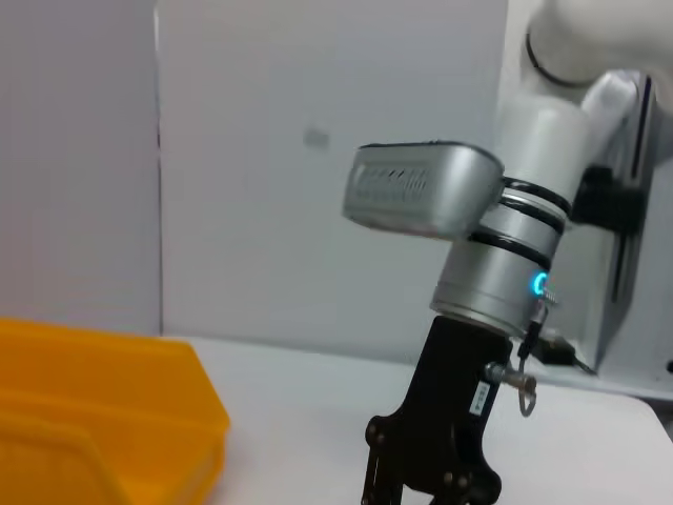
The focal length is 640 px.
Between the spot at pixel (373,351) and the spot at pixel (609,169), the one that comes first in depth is the spot at pixel (373,351).
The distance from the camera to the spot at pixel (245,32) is 73.9 cm.
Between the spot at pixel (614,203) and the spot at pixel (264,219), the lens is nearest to the spot at pixel (264,219).
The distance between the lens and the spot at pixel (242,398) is 68.4 cm.
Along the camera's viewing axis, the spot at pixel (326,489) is 53.2 cm out.
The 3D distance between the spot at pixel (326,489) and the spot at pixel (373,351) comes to 29.1 cm.
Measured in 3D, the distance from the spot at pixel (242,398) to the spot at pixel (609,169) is 152.4 cm.
